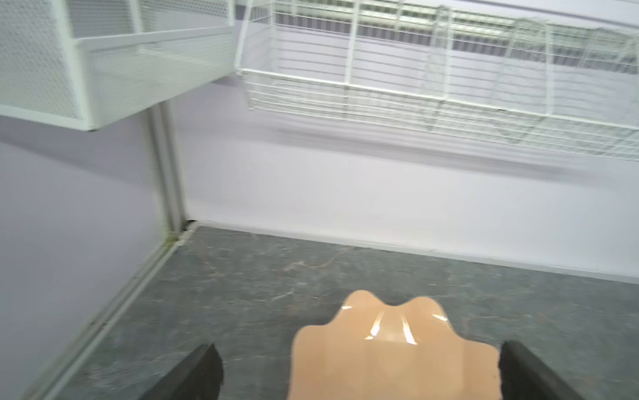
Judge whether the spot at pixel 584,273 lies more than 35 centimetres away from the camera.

yes

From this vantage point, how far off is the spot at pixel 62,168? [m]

approximately 0.413 metres

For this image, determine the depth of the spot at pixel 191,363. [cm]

approximately 8.7 centimetres

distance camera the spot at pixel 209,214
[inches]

approximately 24.9 inches

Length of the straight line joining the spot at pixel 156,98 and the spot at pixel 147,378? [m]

approximately 0.294 metres

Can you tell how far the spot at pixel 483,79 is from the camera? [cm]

approximately 42.5 centimetres

